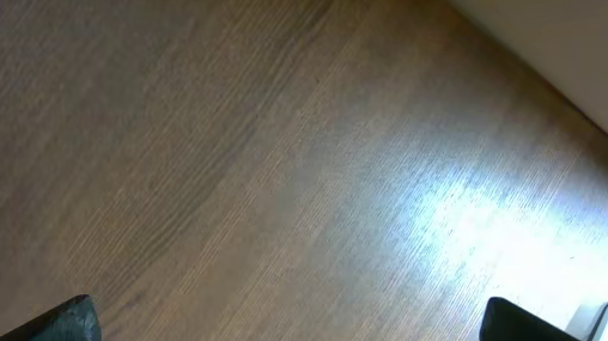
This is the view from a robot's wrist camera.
[request] If you stretched a string from the spot at pixel (x=563, y=285) straight to the spot at pixel (x=560, y=122), how long would it be, in millimetres? Roughly is fine. Say it as you would aloud.
[reply] one hundred sixty-seven millimetres
[request] Determine whether the spot at pixel (x=260, y=309) or the spot at pixel (x=560, y=122) is closer to the camera.
[reply] the spot at pixel (x=260, y=309)
[request] So how far away from us is the spot at pixel (x=145, y=217) in this picture, in millimetres? Roughly is fine. Say it as you would aloud.
[reply] three hundred twenty-four millimetres
[request] which one is more distant the spot at pixel (x=563, y=285) or the spot at pixel (x=254, y=134)
[reply] the spot at pixel (x=563, y=285)
[request] The spot at pixel (x=466, y=86) is how far from the camera, in millimetres? Roughly is fine. Say it as you would aloud.
[reply] three hundred seventy-seven millimetres
